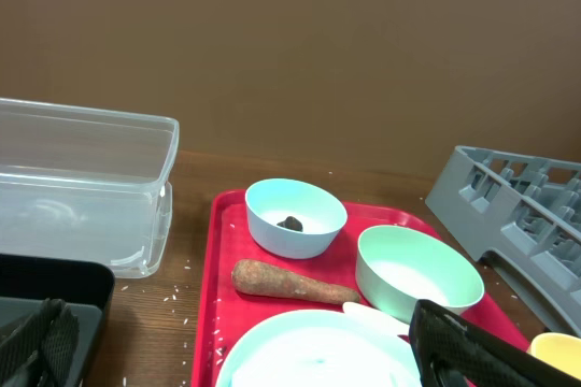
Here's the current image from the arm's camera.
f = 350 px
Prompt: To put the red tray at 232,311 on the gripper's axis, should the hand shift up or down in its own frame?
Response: Shift down.

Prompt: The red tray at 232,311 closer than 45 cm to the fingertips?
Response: yes

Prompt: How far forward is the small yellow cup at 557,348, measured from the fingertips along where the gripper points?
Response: Looks like 9.5 cm.

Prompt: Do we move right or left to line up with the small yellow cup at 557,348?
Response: I'm going with right.

